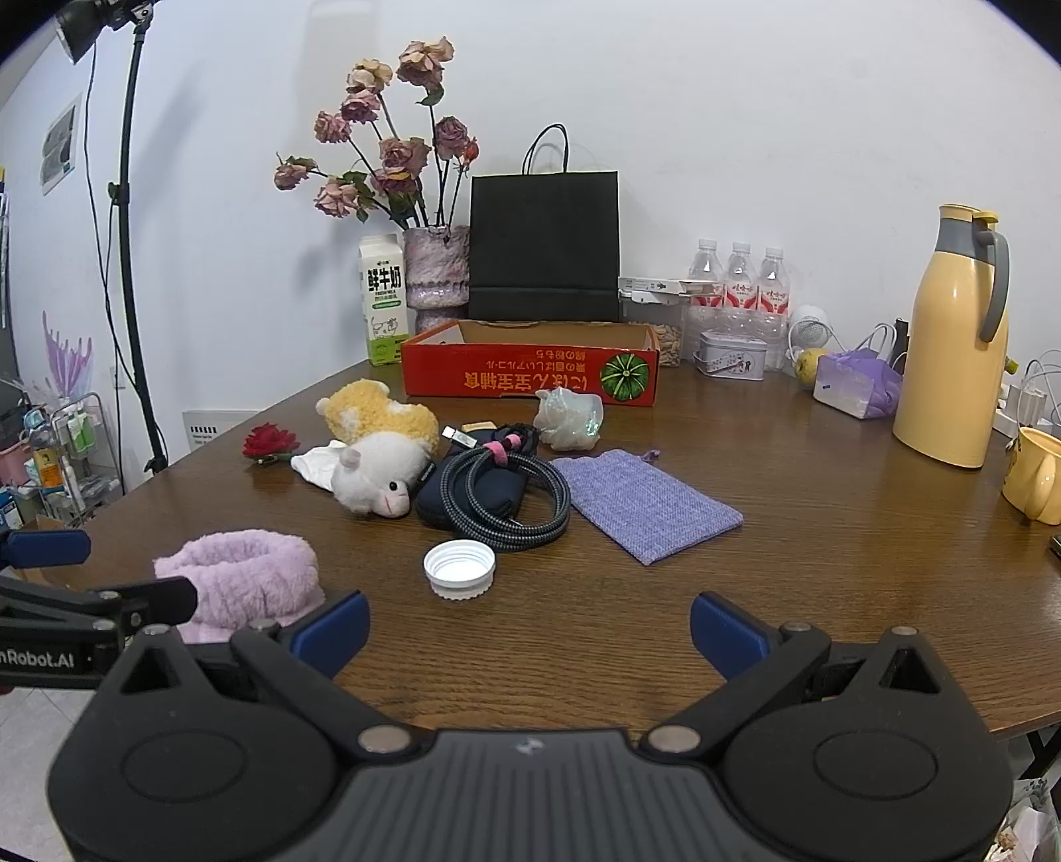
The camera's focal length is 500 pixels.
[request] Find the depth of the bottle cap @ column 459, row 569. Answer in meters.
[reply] 0.275
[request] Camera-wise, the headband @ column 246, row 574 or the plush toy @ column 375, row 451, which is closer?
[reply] headband
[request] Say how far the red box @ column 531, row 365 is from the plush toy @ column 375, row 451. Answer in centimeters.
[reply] 29.6
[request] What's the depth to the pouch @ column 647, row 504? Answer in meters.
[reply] 0.361
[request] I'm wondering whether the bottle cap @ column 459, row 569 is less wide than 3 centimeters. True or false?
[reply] False
